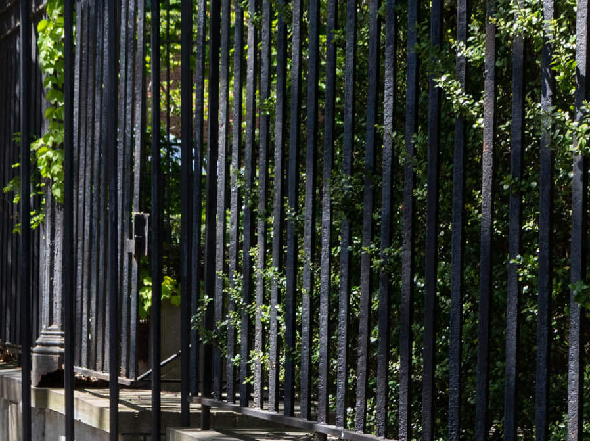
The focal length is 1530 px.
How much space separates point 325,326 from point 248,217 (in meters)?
0.81

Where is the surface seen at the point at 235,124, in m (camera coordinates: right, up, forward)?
(-0.21, 0.34, 5.39)

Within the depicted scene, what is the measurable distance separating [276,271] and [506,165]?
130 centimetres

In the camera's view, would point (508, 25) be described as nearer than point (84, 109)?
Yes

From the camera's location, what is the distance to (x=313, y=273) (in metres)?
4.74

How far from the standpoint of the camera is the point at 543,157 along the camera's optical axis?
347cm

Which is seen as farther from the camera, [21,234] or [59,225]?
[59,225]

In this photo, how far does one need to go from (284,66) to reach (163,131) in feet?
7.63

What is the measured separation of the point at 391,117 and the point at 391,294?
501 mm

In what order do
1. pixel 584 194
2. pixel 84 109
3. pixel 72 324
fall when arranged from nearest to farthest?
pixel 584 194 < pixel 72 324 < pixel 84 109

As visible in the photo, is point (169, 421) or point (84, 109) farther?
point (84, 109)

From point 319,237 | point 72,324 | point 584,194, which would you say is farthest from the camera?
point 72,324

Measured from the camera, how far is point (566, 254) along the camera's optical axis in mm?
3675

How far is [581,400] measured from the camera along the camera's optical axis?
335 centimetres

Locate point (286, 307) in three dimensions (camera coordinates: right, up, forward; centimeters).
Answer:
(-3, -28, 483)

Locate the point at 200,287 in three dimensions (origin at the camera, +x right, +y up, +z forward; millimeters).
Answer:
(-359, -255, 5793)

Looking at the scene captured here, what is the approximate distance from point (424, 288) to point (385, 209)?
29cm

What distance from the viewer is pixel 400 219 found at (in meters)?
4.20

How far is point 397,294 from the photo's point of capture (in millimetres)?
4278

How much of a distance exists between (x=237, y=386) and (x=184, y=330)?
0.42 m

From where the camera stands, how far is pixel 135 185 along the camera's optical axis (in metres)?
6.82

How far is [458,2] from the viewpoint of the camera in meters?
3.89

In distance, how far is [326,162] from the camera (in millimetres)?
4519
